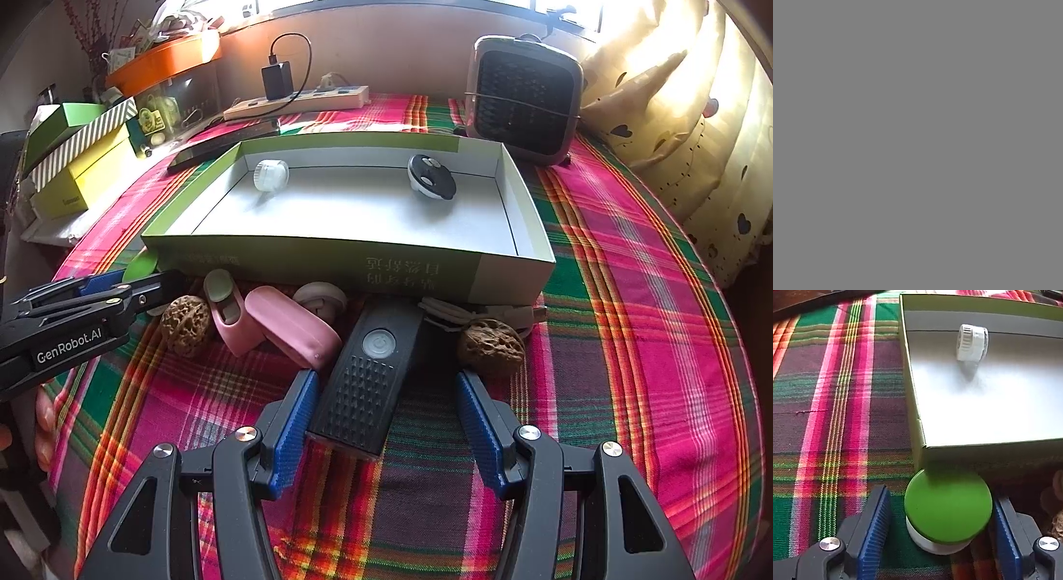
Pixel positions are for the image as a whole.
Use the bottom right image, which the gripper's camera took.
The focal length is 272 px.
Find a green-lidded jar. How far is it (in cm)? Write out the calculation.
Location: (947, 511)
Endpoints: (905, 512), (991, 512)
Size in the image = 991 - 905 = 86 px
Real size ≈ 3.2 cm
Distance = focal length × real size / size in the image = 272 × 3.2 / 86 = 10.1 cm
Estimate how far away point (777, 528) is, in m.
0.109
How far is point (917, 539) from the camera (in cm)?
10.9
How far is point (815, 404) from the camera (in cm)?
16.2
